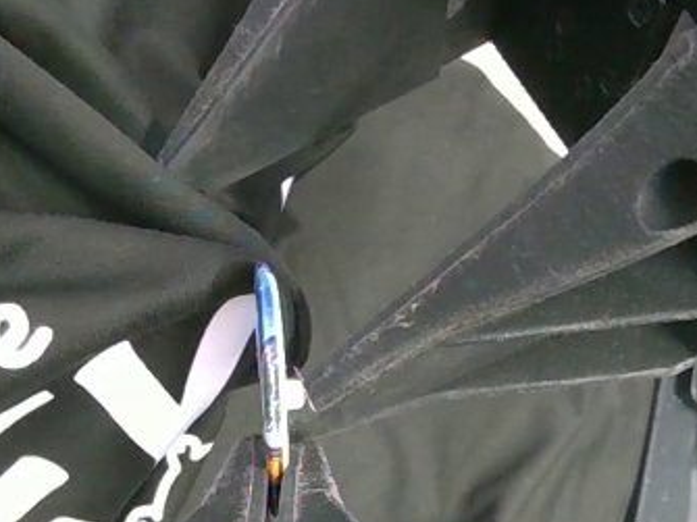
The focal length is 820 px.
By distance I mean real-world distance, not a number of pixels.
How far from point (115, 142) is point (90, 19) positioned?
0.07 meters

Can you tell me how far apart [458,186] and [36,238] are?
0.635 feet

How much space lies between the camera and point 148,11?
0.740 feet

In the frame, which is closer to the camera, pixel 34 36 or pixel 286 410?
pixel 286 410

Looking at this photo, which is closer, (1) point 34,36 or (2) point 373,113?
(1) point 34,36

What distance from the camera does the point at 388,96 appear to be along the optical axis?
0.596 ft

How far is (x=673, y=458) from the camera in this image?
400 mm

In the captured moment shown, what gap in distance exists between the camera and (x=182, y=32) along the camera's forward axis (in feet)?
0.76

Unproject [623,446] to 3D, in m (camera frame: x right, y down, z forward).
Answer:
(0.125, 0.085, 0.369)

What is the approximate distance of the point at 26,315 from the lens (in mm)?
137

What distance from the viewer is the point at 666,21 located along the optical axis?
0.437 feet

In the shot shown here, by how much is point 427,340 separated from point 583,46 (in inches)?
2.64

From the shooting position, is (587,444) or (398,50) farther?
(587,444)

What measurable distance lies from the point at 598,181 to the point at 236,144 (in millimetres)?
80

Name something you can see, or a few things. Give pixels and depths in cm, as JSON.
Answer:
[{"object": "small round flat brooch", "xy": [265, 356], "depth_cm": 13.4}]

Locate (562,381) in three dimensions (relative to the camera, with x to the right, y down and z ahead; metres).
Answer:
(0.040, 0.023, 0.151)

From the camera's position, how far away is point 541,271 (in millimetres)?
114

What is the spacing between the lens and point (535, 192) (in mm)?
115
